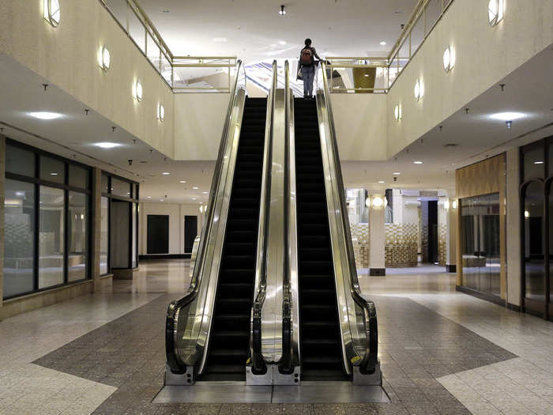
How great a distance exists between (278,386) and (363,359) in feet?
3.08

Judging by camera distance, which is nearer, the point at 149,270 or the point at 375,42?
the point at 375,42

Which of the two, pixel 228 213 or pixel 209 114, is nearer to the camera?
pixel 228 213

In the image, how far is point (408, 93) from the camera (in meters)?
12.3

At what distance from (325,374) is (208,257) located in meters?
2.22

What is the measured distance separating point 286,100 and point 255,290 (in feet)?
19.3

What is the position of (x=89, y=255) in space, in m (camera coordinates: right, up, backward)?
(-5.17, -1.33, -15.34)

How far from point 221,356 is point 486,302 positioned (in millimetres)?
8655

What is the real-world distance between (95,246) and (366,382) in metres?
11.4

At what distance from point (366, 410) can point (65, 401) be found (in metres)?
2.88

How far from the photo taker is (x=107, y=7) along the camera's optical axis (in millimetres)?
9422

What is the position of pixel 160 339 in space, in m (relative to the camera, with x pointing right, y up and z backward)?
(-1.73, -1.97, -8.27)

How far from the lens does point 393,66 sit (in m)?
14.2

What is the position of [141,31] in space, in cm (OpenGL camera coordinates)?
(-296, 387, -1218)

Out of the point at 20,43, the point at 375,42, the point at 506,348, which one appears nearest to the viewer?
the point at 20,43

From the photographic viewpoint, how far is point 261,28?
17047 millimetres

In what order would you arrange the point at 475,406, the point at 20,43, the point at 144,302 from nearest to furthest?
1. the point at 475,406
2. the point at 20,43
3. the point at 144,302

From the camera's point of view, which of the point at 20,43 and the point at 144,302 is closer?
the point at 20,43

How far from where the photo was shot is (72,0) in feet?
25.7

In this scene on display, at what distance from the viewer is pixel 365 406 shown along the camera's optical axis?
5223 mm

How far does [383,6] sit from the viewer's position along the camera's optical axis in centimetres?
1538

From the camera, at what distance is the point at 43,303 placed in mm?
11969

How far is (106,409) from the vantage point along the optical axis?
511 centimetres
